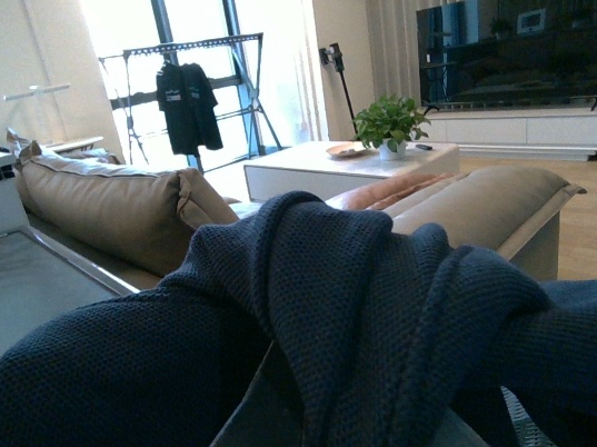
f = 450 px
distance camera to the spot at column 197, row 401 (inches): 3.4
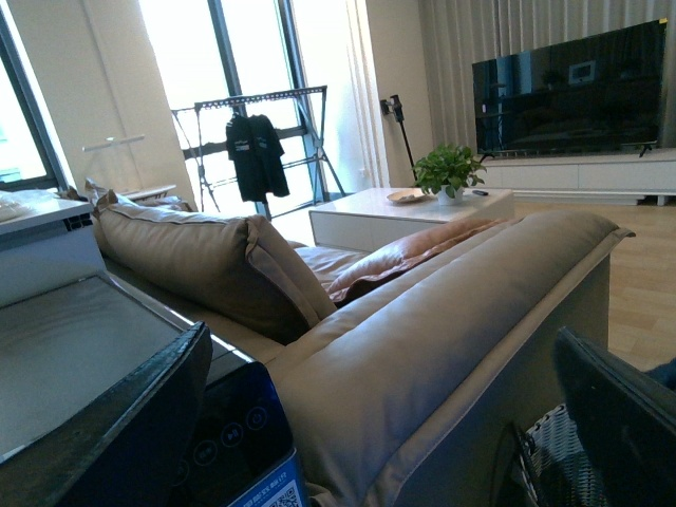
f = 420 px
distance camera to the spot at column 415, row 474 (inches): 20.1
